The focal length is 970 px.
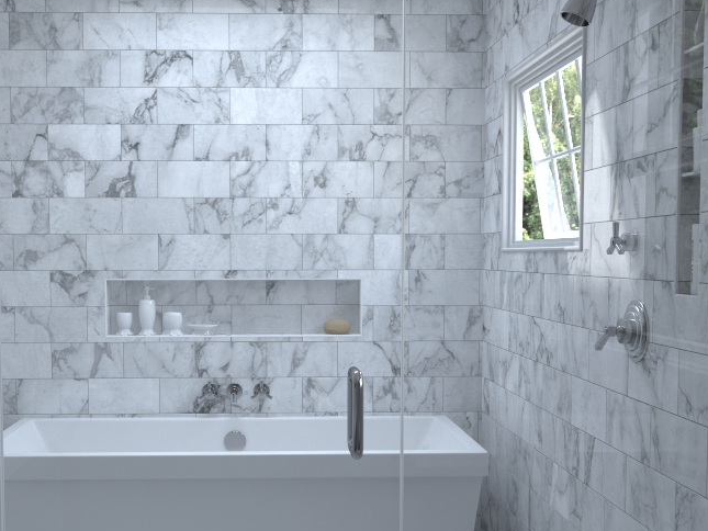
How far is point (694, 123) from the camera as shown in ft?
18.0

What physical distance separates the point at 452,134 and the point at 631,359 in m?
2.44

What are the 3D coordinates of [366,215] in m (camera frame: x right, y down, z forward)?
(0.08, -0.33, 6.51)

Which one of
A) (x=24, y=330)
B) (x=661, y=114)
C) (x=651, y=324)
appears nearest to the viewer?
(x=651, y=324)

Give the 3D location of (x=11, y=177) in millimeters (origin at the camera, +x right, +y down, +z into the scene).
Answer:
(-2274, -589, 6374)

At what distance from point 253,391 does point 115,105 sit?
87.8 inches

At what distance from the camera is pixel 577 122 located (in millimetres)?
6230

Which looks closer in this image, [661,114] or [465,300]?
[661,114]

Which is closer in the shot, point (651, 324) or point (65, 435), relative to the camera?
point (651, 324)

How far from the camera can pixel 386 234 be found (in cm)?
649

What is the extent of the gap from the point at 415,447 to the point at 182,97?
9.33 feet

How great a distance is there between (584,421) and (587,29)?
2493mm

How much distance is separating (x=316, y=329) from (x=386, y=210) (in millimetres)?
963

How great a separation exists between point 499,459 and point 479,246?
1506mm

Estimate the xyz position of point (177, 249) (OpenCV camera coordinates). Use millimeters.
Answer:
(-1139, -103, 6228)

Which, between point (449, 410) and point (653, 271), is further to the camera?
point (449, 410)

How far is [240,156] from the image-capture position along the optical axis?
6552mm

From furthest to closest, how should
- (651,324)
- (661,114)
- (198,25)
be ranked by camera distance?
(198,25)
(661,114)
(651,324)

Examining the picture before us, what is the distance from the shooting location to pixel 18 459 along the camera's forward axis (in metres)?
4.96

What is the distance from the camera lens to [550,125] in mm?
6449

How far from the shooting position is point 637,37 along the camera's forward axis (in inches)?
230

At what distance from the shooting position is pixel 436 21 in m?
7.17

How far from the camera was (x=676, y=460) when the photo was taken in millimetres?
4628
